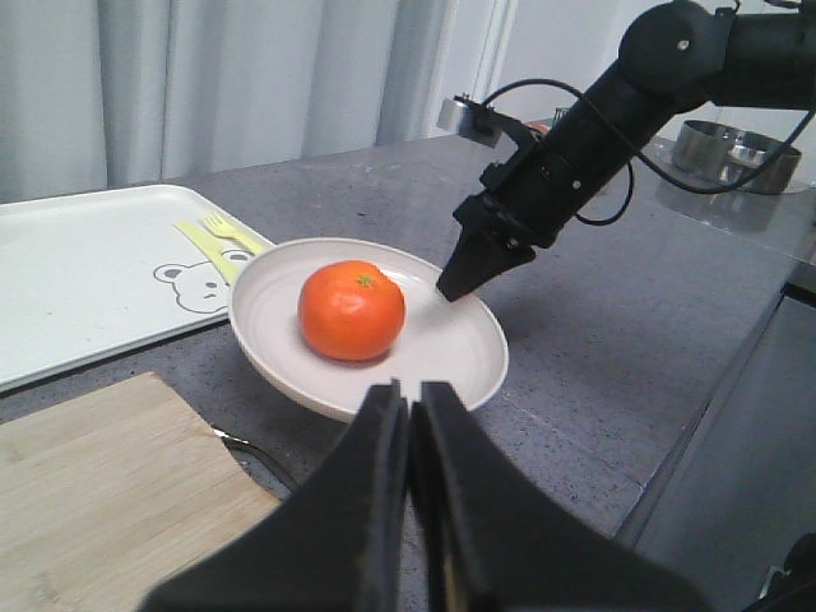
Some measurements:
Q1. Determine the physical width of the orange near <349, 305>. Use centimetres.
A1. 7.2 cm.

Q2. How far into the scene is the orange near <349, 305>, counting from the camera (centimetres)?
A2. 40.4 cm.

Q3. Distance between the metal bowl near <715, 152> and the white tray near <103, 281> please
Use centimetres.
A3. 117.6 cm.

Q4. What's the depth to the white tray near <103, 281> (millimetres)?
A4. 545 mm.

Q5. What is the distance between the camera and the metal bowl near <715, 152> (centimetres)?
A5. 127.5 cm.

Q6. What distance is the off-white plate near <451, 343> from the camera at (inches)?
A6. 18.6 in.

